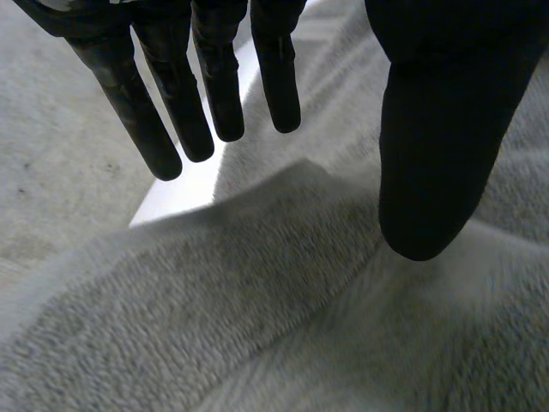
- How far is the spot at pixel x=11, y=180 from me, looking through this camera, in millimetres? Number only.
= 470
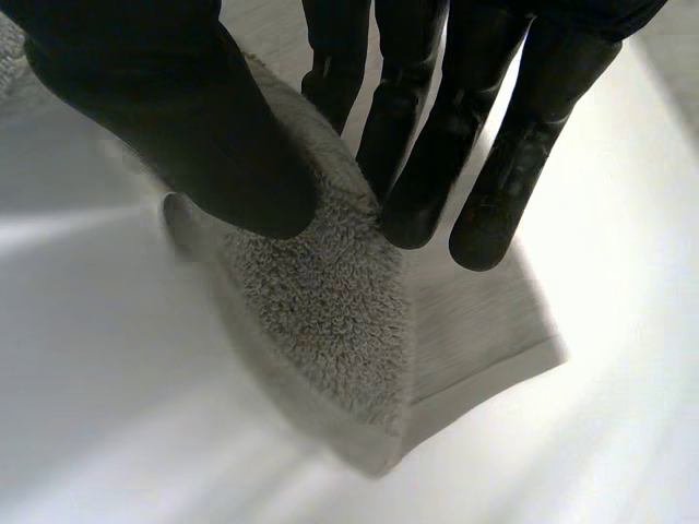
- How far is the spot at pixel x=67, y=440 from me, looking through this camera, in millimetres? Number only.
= 145
